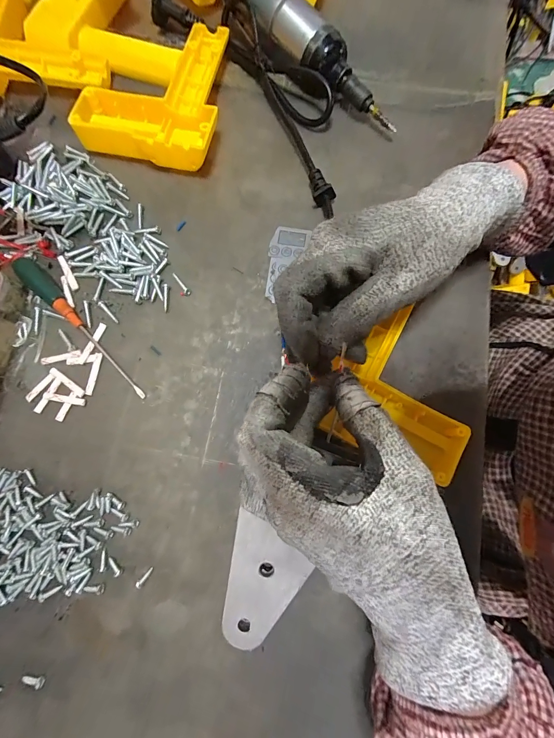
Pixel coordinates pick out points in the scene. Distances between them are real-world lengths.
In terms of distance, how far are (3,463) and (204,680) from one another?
20.3 centimetres

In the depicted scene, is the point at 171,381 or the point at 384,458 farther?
the point at 171,381

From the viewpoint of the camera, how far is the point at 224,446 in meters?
0.24

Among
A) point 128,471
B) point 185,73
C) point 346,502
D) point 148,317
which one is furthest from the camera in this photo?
point 185,73

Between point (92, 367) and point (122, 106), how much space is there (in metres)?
0.23

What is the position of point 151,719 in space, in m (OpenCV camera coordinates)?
(-0.079, 0.222, 0.207)

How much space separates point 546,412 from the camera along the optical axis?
0.812 ft

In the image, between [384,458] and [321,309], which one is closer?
[384,458]

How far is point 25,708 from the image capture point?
20.7cm

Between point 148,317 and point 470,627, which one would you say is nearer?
point 470,627

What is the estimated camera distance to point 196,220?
0.28 metres

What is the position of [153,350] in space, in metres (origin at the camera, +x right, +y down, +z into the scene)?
(-0.097, -0.015, 0.259)

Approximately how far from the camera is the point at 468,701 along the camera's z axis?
5.17 inches

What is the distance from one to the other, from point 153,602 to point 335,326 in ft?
0.72

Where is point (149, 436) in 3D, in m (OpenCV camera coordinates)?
(-0.094, 0.050, 0.243)

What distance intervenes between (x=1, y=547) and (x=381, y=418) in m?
0.27

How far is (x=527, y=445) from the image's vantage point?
0.27 meters

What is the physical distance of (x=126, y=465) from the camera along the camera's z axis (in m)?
0.24

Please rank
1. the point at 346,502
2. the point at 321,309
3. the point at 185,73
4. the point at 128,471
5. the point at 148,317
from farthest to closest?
the point at 185,73
the point at 148,317
the point at 128,471
the point at 321,309
the point at 346,502

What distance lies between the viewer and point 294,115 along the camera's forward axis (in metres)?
0.30

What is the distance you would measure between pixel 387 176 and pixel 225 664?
388 millimetres

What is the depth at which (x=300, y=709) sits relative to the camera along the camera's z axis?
208 millimetres

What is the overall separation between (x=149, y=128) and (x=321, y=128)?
0.15 meters
